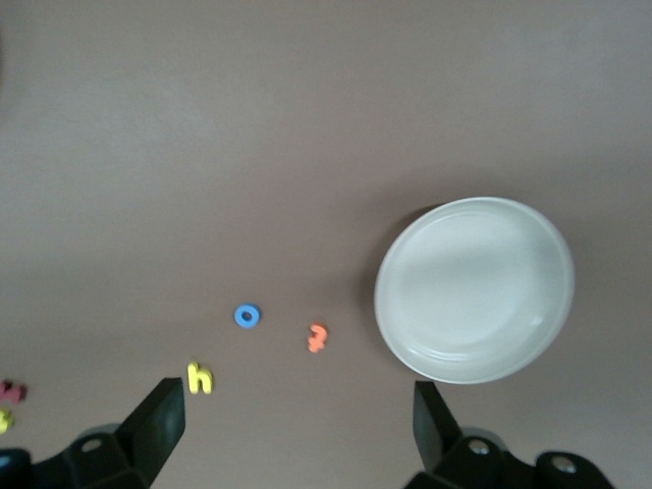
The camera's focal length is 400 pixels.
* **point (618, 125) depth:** 38.0 cm
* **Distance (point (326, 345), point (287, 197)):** 16.6 cm
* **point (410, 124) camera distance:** 37.6 cm
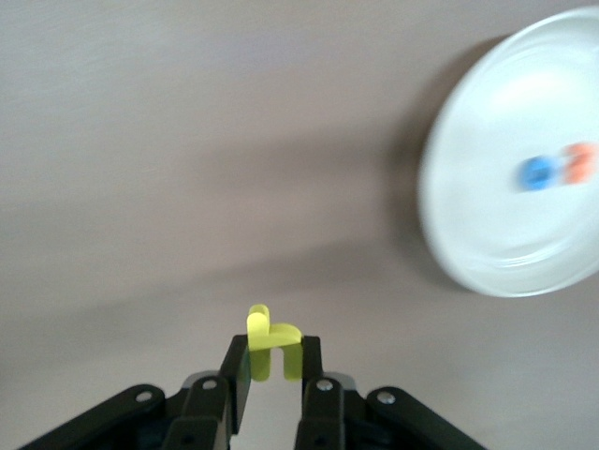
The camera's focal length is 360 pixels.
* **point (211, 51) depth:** 21.4 cm
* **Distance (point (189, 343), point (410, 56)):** 25.9 cm
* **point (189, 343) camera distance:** 27.9 cm
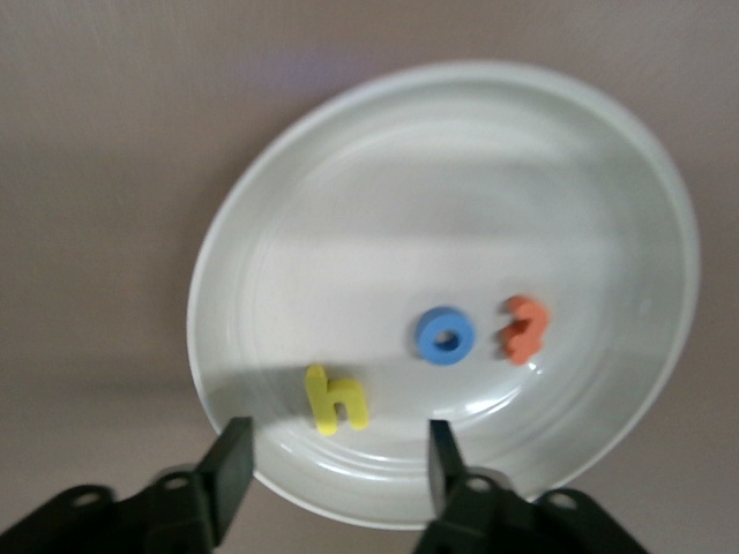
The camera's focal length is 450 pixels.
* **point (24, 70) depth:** 14.5 cm
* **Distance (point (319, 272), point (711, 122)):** 16.9 cm
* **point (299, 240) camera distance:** 17.2 cm
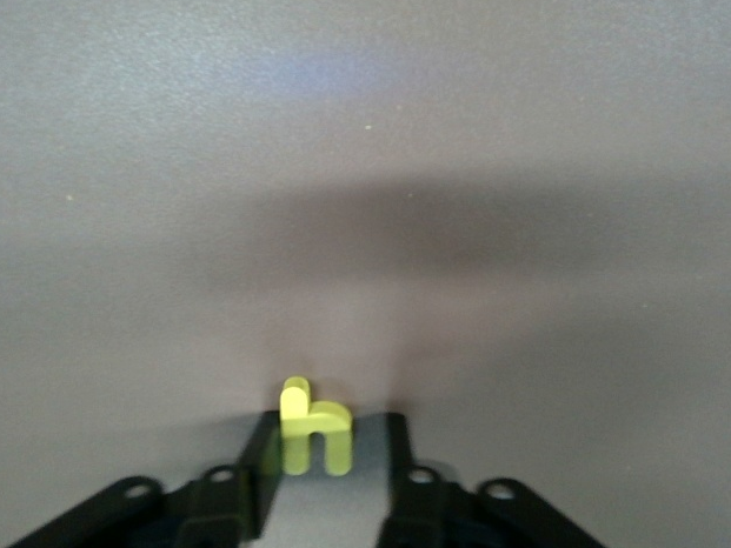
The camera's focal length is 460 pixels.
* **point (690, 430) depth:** 15.8 cm
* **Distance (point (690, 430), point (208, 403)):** 16.8 cm
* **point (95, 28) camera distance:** 12.3 cm
